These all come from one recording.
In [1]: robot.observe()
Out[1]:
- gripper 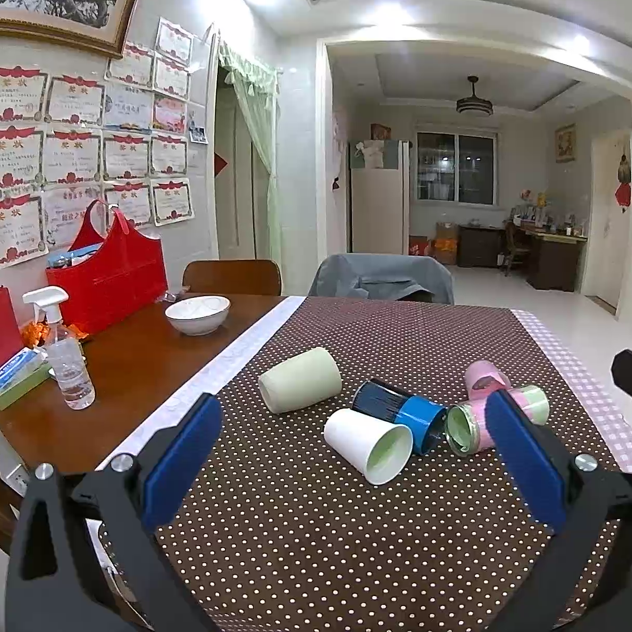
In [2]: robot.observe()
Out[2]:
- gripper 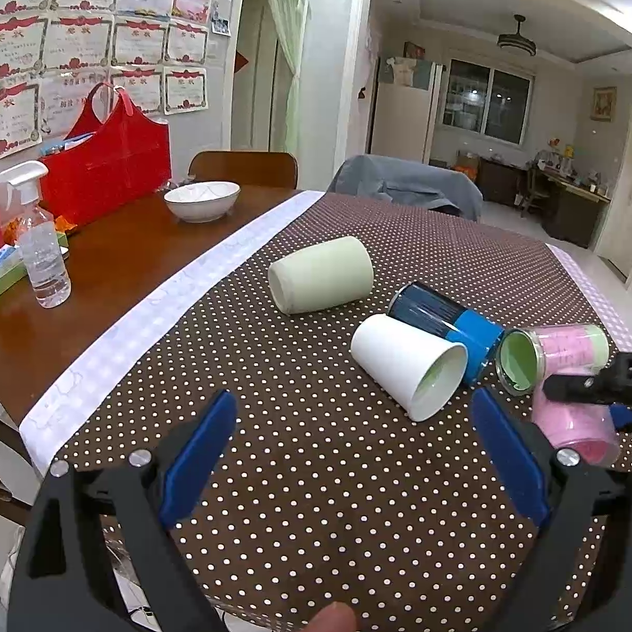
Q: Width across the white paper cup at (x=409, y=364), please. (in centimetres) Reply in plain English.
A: Somewhere near 6.1 cm.
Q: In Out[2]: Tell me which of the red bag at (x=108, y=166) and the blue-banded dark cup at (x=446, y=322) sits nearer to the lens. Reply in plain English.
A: The blue-banded dark cup is closest.
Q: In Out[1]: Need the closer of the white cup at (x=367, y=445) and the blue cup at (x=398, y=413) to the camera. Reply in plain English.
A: Pretty sure it's the white cup.
